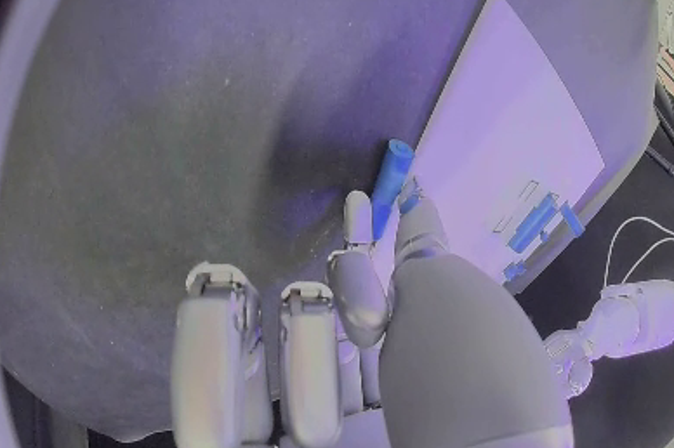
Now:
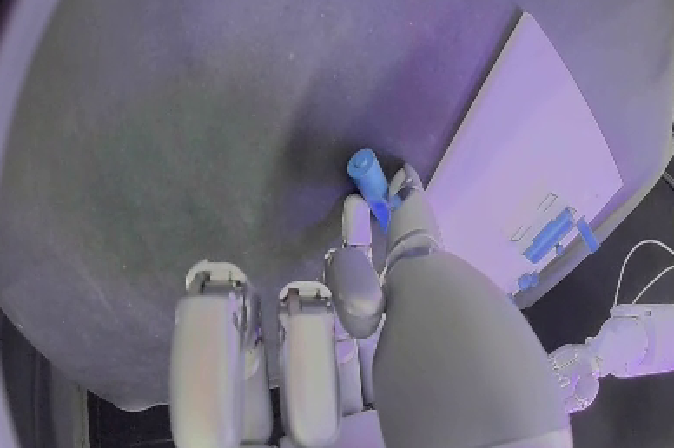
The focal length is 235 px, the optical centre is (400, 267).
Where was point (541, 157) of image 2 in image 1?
[519, 143]
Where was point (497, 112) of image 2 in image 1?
[471, 99]
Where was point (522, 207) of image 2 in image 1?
[503, 196]
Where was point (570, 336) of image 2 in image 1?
[561, 322]
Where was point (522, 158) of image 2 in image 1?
[500, 146]
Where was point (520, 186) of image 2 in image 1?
[500, 175]
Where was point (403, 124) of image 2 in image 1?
[373, 119]
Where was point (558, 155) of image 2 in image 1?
[537, 140]
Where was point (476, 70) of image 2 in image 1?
[446, 57]
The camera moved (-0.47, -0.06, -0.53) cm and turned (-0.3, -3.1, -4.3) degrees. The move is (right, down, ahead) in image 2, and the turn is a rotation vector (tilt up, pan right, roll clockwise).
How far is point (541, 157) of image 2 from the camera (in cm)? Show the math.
In image 1: (519, 143)
Lens distortion: too large to triangulate
Depth ≈ 15.5 cm
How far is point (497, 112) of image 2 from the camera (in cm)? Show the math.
In image 1: (471, 99)
Lens distortion: too large to triangulate
Depth ≈ 11.5 cm
